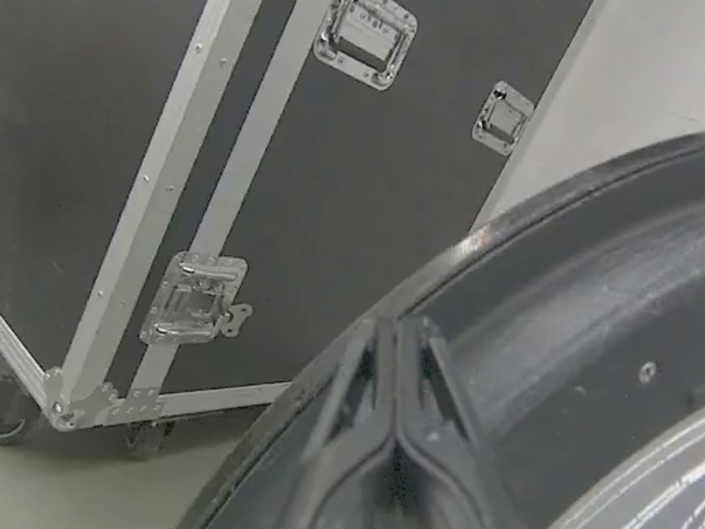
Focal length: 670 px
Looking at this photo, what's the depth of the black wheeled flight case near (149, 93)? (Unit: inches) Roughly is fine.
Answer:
31
